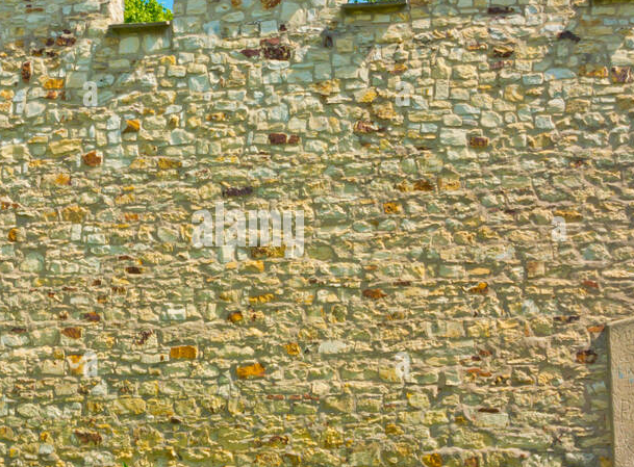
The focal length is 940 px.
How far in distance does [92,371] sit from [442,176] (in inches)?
138

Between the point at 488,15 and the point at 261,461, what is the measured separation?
4.29m

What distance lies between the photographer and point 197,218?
827 centimetres

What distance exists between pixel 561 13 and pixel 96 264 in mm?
4567

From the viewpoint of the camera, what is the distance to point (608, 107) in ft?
26.6

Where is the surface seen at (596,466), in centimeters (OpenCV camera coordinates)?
(223, 188, 766)

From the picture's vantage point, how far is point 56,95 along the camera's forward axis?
8.56m

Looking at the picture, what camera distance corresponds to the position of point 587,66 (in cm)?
817

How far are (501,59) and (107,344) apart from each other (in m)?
4.21

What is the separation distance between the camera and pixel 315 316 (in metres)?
8.04

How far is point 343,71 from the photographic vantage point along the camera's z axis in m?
8.34

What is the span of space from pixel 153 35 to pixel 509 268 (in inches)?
149

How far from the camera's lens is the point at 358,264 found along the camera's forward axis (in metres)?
8.07

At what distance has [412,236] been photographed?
8.07 m

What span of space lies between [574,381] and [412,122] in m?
2.54

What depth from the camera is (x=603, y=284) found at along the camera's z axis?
7866mm

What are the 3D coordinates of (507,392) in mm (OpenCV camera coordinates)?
(1555, 1311, 7797)

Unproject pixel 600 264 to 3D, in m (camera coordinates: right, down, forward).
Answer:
(2.31, 0.26, 7.90)
